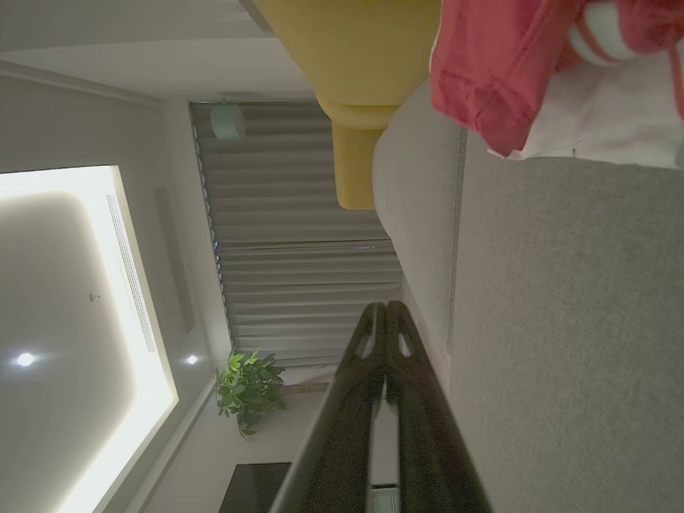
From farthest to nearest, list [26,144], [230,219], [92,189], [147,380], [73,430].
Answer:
[230,219]
[147,380]
[92,189]
[73,430]
[26,144]

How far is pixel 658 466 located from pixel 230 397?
12.417 feet

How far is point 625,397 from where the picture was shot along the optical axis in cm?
13.1

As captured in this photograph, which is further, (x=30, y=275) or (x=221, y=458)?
(x=221, y=458)

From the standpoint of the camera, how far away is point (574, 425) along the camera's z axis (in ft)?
0.531

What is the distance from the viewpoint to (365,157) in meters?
2.773

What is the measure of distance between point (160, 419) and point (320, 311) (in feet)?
6.079

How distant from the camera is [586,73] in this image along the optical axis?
0.144 m

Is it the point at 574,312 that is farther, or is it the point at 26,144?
the point at 26,144

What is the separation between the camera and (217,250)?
3.980 metres

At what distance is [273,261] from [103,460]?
2.245 meters

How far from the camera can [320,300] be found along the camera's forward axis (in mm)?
4070

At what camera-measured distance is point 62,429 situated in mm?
2435

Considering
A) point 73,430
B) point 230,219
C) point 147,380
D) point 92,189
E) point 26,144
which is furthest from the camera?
point 230,219

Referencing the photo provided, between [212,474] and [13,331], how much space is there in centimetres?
179.3

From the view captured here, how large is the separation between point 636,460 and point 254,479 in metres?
3.190

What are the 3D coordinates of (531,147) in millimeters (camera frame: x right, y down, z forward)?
(106, -62, 191)

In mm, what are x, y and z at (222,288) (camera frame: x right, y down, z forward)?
(-1313, 369, 4056)

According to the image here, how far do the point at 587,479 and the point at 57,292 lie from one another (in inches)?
122.74

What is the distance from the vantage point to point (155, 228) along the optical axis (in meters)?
3.436

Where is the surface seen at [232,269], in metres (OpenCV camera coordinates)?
(-1.192, 0.154, 4.029)

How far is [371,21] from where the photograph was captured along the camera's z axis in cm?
54.8

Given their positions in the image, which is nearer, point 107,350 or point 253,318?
point 107,350
